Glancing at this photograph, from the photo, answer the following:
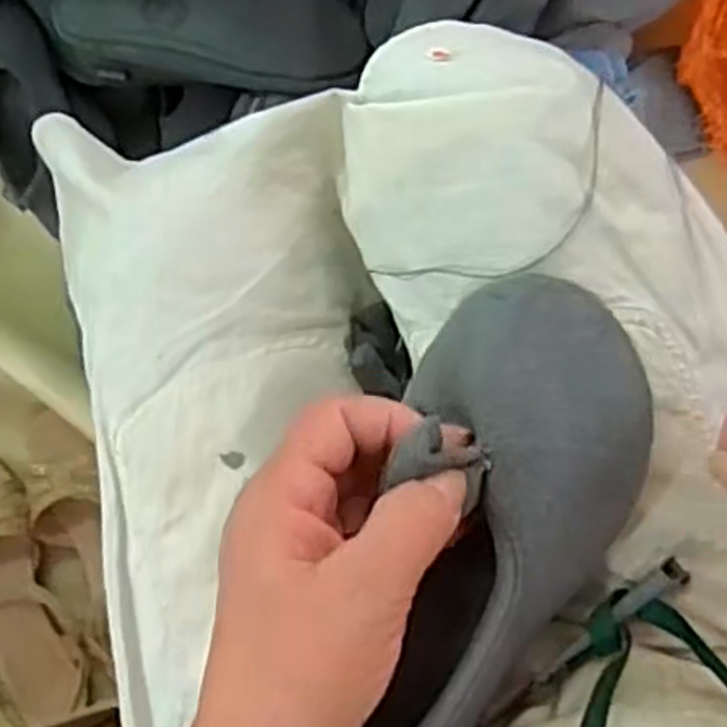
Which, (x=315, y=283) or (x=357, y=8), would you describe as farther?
(x=357, y=8)

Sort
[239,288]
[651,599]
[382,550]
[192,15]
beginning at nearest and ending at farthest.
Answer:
[382,550], [651,599], [239,288], [192,15]

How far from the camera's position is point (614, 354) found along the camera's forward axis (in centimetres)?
33.2

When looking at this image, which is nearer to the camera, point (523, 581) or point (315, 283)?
point (523, 581)

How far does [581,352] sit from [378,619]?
11.1 cm

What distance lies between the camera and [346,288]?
46.2 cm

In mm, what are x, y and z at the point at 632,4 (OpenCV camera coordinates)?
(207, -276, 708)

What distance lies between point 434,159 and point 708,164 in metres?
0.476

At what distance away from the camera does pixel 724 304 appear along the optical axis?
0.395 metres

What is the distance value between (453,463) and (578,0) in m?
0.499

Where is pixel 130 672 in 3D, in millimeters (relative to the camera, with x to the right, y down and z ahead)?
(-101, 132, 441)

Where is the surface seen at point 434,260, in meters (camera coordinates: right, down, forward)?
(0.028, -0.042, 0.383)

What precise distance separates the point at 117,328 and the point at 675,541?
0.803 feet

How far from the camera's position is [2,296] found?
90.1 cm

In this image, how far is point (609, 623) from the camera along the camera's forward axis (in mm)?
366

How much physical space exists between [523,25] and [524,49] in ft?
1.099

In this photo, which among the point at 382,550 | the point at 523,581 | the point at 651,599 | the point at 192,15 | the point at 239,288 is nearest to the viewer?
the point at 382,550

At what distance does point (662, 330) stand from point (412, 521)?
0.441ft

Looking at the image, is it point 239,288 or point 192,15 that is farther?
point 192,15

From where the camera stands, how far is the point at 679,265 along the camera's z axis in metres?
0.382

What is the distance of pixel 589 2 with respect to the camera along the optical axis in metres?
0.699

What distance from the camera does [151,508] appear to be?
1.395 feet

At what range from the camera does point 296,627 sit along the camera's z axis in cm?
29.6
